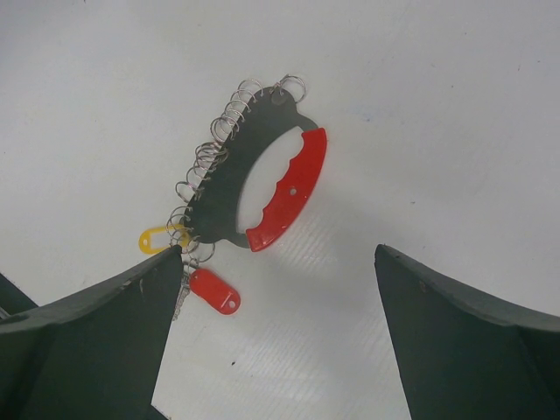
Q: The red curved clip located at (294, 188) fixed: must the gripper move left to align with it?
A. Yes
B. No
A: B
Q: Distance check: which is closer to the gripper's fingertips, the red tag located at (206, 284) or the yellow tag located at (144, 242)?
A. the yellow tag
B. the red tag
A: B
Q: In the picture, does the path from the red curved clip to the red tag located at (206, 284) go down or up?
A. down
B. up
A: A
